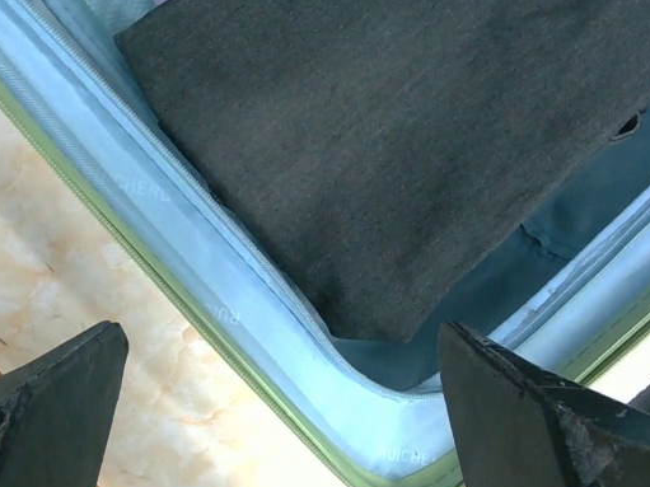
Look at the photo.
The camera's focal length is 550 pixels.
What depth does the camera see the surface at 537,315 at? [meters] about 0.308m
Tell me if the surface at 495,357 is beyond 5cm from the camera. yes
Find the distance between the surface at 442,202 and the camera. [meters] about 0.291m
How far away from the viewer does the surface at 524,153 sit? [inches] about 11.4in
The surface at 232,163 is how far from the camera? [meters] about 0.281m
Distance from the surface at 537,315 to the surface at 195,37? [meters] about 0.228m
